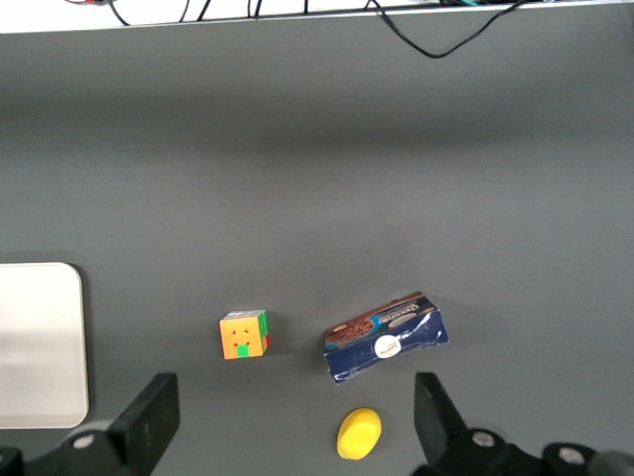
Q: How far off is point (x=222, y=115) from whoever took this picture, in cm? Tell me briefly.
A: 61.9 centimetres.
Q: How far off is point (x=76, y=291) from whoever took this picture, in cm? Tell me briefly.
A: 63.9 centimetres.
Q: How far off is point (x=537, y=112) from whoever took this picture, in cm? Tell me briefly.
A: 60.7 centimetres.
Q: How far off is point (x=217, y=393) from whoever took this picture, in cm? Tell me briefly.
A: 64.5 centimetres.
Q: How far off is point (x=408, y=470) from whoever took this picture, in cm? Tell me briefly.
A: 66.4 centimetres.
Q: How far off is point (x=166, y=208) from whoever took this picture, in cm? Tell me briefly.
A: 62.8 centimetres.
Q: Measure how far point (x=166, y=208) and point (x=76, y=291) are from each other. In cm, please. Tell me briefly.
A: Roughly 18.9 centimetres in a straight line.
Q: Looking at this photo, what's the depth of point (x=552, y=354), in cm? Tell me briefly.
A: Depth: 62.6 centimetres.
